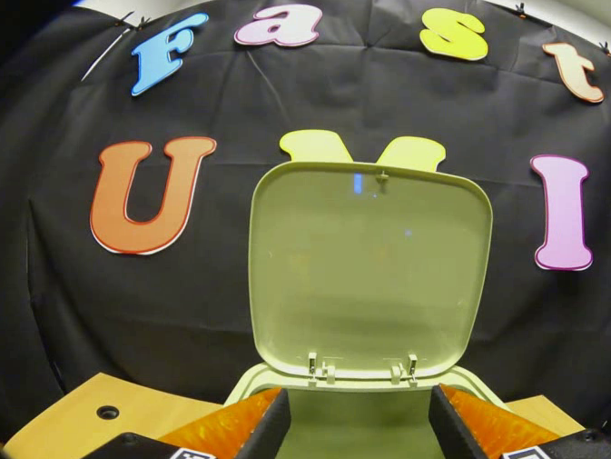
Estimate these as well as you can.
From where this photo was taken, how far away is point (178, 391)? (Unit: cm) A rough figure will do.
approx. 51 cm
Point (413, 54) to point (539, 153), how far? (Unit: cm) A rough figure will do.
approx. 41 cm
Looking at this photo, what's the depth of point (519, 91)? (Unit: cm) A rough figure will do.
approx. 49 cm
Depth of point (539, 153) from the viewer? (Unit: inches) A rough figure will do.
approx. 18 in
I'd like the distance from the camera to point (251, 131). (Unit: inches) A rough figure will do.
approx. 22 in
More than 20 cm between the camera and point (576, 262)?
yes
